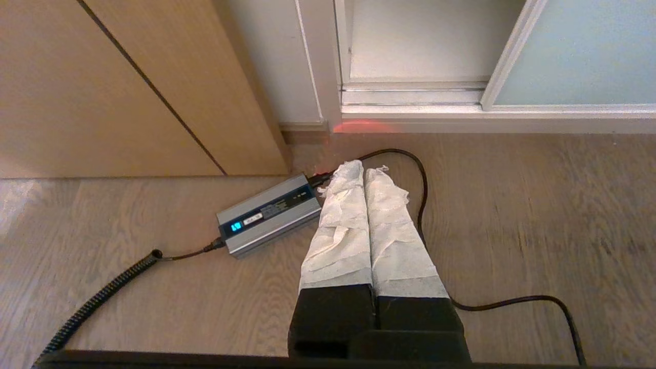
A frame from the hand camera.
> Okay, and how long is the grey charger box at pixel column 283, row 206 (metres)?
About 0.228 metres.
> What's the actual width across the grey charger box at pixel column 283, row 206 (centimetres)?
About 11.0 centimetres.
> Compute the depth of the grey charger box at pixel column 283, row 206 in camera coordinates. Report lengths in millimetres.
About 756 millimetres.
